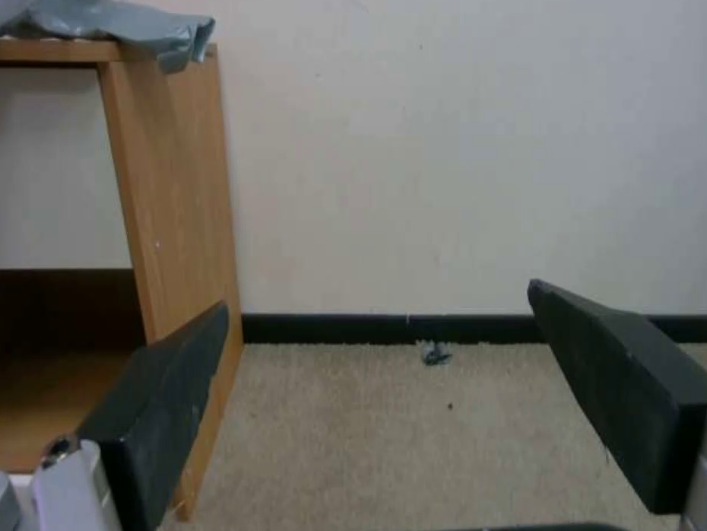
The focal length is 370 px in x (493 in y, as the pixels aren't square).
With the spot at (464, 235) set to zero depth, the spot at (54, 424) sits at -9.5 in.
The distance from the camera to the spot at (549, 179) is 28.5 in.
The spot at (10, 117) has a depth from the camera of 13.1 in.
